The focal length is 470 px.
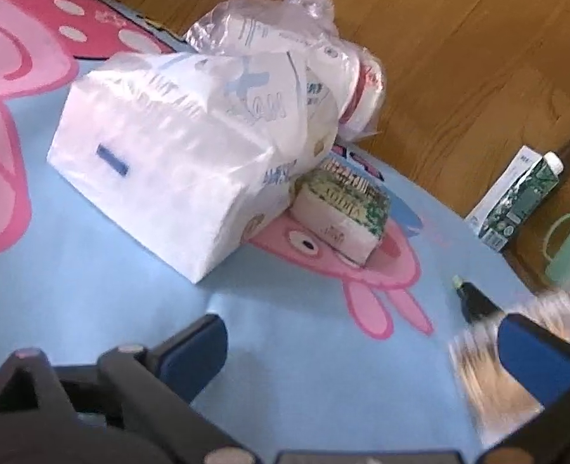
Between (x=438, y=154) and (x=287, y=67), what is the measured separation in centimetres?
37.9

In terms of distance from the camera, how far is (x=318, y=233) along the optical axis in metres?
0.270

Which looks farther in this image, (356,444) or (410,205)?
(410,205)

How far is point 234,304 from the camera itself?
0.613ft

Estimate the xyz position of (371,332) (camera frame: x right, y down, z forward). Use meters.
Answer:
(0.041, 0.049, 0.226)

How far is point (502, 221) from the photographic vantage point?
494 millimetres

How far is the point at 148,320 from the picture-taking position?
6.16 inches

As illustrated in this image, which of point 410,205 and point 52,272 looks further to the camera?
point 410,205

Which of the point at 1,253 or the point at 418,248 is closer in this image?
the point at 1,253

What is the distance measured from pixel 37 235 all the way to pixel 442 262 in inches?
11.50

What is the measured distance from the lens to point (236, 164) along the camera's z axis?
162mm

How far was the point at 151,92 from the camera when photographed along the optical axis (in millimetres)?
159

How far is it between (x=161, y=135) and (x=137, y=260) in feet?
0.156

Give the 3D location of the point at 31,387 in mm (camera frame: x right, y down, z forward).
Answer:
(-54, 32, 85)

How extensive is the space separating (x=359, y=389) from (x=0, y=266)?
145 mm

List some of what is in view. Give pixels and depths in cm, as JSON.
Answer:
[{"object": "big white tissue pack", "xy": [166, 160], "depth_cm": 16.5}]

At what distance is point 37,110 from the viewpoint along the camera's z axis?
20.0 centimetres

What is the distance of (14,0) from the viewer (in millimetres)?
268
